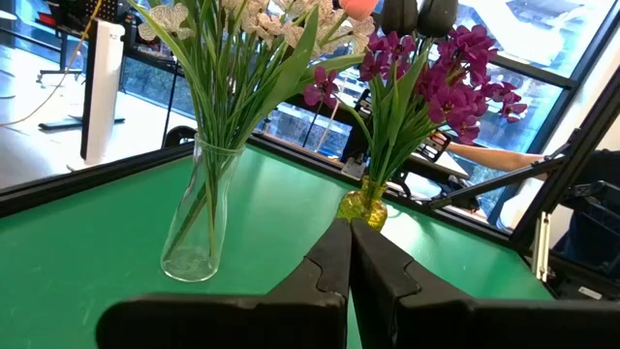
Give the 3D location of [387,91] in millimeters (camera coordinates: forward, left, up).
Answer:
(331, -80, 91)

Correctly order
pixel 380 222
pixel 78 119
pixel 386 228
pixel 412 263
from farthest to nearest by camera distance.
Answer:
pixel 78 119 → pixel 386 228 → pixel 380 222 → pixel 412 263

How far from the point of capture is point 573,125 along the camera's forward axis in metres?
2.842

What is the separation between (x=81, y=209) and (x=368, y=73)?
14.48 inches

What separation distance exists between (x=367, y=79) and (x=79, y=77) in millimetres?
4154

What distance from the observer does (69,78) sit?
11.303 feet

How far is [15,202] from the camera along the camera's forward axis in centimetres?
32.8

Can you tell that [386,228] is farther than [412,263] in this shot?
Yes

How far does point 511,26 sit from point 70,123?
4.109 meters

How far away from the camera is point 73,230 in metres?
0.337

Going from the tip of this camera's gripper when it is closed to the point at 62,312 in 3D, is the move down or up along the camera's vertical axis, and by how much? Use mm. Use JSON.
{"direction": "down", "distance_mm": 90}

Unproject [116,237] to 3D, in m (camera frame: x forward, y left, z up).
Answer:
(0.349, 0.220, -0.067)

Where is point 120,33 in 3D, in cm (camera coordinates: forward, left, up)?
(191.1, 118.3, 88.9)

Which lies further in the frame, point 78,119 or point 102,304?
point 78,119

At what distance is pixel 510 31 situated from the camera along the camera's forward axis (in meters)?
2.999

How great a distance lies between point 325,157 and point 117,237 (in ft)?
1.921

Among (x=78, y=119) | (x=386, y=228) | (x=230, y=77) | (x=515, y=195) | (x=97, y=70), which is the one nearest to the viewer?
(x=230, y=77)

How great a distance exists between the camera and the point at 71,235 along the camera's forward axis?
0.330 m

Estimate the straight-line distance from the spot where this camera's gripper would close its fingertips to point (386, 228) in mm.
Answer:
531

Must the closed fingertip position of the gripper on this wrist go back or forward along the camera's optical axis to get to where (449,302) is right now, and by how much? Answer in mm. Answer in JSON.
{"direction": "back", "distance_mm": 72}

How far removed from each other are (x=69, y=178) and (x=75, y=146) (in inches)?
97.94

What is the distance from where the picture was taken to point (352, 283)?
0.088 m

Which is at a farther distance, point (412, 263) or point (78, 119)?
point (78, 119)

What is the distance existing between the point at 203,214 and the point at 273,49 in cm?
17.6

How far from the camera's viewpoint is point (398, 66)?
12.22 inches

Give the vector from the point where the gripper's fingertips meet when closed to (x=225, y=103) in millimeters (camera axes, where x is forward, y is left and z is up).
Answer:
(164, 87, 84)

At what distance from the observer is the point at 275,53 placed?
0.265 m
